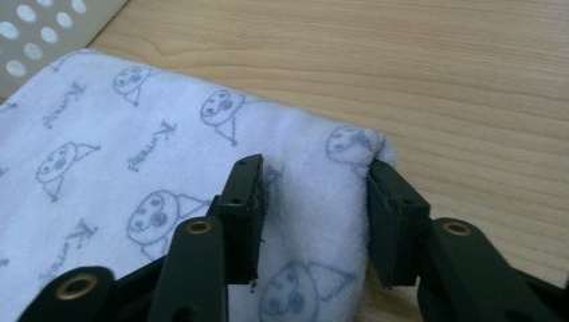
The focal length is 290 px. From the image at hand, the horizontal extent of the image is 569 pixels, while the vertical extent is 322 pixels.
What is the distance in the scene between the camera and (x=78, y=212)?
0.111 meters

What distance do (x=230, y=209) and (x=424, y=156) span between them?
8.6 centimetres

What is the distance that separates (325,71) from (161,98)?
0.081 metres

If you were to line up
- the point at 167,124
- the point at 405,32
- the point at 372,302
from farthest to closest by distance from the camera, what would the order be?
the point at 405,32
the point at 167,124
the point at 372,302

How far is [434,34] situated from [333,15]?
5.7cm

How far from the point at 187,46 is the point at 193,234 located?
159mm

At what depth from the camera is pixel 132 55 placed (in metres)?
0.196

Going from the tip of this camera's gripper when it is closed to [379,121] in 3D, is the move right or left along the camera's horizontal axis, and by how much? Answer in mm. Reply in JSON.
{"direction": "right", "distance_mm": 33}

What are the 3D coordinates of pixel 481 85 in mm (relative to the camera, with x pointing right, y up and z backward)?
(86, 33, -126)

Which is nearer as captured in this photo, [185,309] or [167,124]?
[185,309]

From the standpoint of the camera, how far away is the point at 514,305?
4.6 cm

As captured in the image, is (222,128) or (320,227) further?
(222,128)

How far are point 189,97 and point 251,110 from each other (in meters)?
0.033

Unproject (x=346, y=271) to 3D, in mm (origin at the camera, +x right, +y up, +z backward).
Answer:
(17, -31, -81)

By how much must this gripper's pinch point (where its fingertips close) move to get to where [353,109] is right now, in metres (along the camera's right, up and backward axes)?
(0.023, 0.030, -0.023)

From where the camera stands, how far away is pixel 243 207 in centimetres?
6.5

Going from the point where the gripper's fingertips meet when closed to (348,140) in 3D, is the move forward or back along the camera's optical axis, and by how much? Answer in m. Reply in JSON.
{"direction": "back", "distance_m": 0.026}

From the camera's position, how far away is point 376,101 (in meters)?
0.134

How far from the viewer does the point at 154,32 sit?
20.4 centimetres

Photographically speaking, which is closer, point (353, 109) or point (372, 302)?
point (372, 302)

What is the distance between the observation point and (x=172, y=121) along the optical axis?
0.409 feet

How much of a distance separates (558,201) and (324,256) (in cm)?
8.4

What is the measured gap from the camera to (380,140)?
86 millimetres

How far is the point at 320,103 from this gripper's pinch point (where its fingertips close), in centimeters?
4.5

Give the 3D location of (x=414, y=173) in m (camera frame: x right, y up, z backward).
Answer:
(0.051, -0.005, -0.114)

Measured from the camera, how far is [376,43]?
15.2 centimetres

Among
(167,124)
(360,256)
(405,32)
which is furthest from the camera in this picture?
(405,32)
